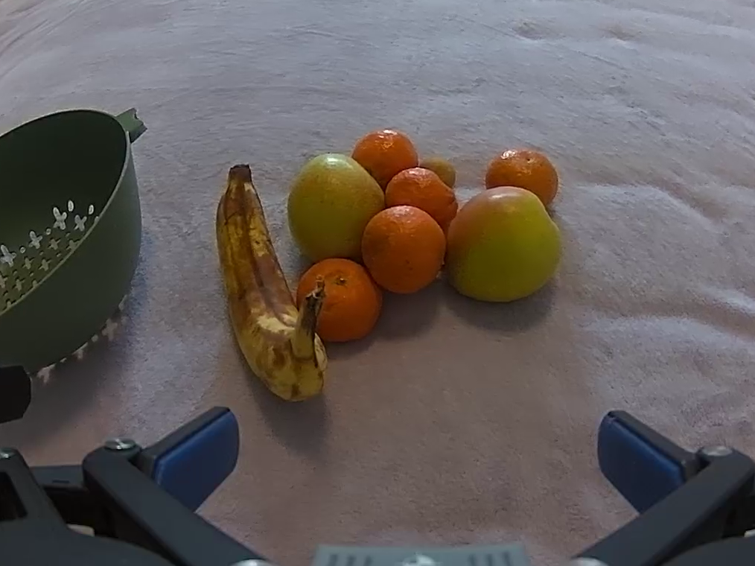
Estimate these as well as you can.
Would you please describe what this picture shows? A banana, several small orange citrus fruits and a couple of green-yellow apple-like fruits lie on a pale, soft cloth beside a green colander, with gripper fingers in the foreground.
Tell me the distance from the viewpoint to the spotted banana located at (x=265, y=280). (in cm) 29.7cm
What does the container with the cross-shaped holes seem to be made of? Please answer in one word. Plastic
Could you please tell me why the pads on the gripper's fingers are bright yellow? They're actually blue, not yellow.
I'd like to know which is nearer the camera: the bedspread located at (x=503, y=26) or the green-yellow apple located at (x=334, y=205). The green-yellow apple
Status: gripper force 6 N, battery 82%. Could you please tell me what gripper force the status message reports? 6 N
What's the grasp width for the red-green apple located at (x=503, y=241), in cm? 6.3cm
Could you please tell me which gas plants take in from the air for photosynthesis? Carbon dioxide
